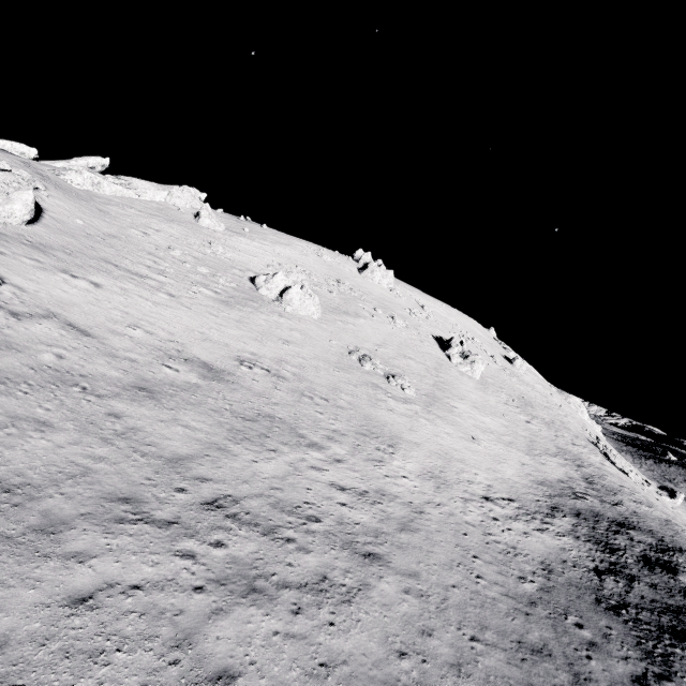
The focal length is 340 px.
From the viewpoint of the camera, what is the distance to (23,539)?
24.7ft

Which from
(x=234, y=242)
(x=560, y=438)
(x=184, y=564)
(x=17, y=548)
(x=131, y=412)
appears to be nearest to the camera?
(x=17, y=548)

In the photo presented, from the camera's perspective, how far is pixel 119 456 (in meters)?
11.0

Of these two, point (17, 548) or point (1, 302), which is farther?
point (1, 302)

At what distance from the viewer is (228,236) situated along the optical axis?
46.0 metres

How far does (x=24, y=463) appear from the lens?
364 inches

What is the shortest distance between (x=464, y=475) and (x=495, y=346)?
60072 mm

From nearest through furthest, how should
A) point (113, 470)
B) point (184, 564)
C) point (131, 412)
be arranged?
1. point (184, 564)
2. point (113, 470)
3. point (131, 412)

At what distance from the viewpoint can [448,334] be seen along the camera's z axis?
5612 cm

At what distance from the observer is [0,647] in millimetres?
5781

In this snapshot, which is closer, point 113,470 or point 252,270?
point 113,470

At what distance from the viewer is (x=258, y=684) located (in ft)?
22.6

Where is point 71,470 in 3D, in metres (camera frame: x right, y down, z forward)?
(-7.71, 3.60, 9.73)

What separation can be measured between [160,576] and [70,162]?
73.5m

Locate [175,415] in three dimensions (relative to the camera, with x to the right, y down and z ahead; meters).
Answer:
(-6.87, 2.96, 14.05)

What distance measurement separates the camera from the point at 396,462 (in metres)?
19.1

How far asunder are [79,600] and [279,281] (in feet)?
95.5

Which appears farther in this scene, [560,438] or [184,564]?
[560,438]

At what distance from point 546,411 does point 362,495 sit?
1715 inches

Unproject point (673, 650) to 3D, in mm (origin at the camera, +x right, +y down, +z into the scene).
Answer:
(12676, 11772, 13148)

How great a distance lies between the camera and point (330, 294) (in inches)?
1713

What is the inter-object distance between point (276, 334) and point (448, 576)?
1929 centimetres

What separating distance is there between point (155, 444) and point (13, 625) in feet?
20.8
